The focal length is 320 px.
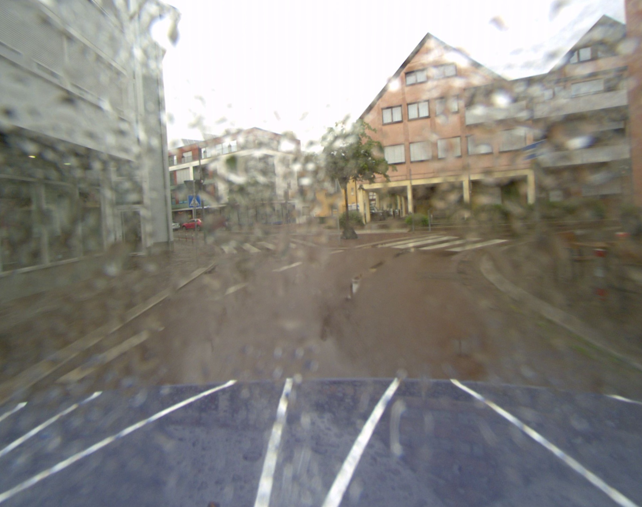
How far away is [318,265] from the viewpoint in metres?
9.88

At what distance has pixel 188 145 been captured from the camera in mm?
45644

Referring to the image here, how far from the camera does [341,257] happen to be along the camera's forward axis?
11.1 meters

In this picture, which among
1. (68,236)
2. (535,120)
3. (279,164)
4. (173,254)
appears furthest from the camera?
(279,164)

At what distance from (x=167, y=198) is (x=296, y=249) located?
7.59 m

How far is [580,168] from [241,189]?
30684 mm

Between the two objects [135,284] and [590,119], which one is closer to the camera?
[135,284]

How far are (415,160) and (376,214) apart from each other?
22.4 feet

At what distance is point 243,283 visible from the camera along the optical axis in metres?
8.16

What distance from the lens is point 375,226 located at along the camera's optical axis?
2537 centimetres

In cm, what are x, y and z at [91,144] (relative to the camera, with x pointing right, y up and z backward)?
(-568, 266, -712)

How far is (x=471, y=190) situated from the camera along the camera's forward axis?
2712 cm

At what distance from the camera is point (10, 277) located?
613 centimetres

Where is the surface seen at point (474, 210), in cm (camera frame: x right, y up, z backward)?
(1066, 318, -2360)

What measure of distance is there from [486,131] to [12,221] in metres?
26.8

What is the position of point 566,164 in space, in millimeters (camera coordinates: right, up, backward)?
(17492, 6561, -24431)

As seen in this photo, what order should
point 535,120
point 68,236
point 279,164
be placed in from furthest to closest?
point 279,164
point 535,120
point 68,236

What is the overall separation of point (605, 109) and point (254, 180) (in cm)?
3071

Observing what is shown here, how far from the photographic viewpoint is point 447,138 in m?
24.6

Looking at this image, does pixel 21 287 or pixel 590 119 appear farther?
pixel 590 119

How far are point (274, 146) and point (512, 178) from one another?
27065mm

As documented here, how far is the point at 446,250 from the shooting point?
12.2 metres

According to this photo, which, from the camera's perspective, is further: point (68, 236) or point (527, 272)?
point (68, 236)
